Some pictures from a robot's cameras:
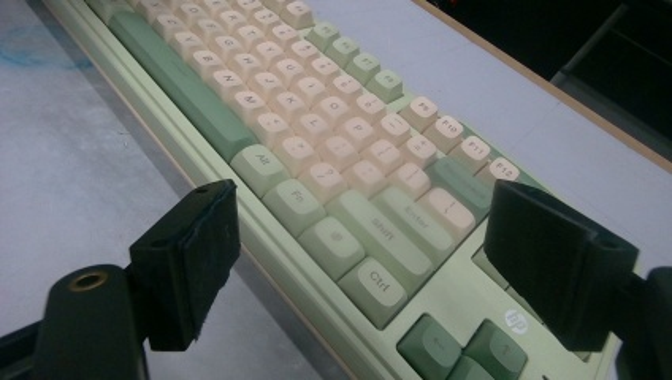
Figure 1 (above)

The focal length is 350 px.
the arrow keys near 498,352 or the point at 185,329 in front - the point at 185,329
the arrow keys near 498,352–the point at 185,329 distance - 109 mm
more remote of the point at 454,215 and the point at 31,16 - the point at 31,16
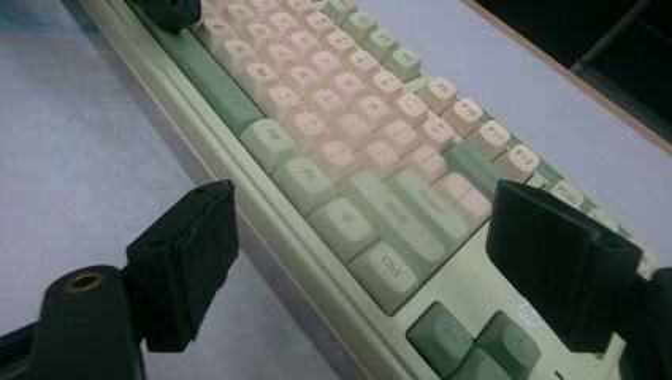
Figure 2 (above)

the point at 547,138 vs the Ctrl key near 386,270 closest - the Ctrl key near 386,270
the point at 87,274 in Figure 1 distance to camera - 65 mm
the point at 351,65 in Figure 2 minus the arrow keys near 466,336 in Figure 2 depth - 70 mm
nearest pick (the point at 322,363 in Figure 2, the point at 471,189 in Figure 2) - the point at 322,363 in Figure 2
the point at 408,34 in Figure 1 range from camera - 366 mm
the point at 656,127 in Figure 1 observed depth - 1282 mm
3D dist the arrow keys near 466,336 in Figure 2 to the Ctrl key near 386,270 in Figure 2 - 35 mm
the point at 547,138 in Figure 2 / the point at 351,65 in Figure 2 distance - 188 mm
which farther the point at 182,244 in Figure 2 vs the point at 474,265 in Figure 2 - the point at 474,265 in Figure 2
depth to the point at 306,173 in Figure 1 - 153 mm
